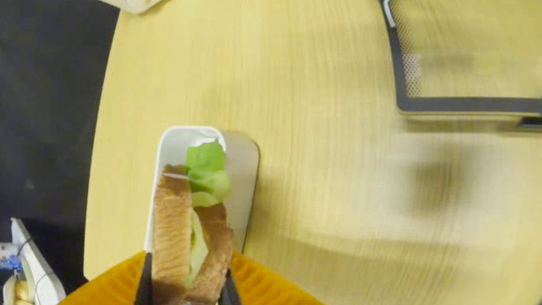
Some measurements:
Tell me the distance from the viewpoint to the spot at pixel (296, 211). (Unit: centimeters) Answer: 21 cm
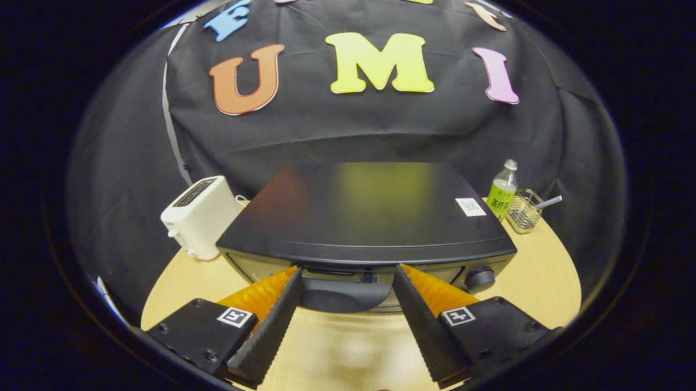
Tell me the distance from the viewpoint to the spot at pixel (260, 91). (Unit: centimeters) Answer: 49 cm
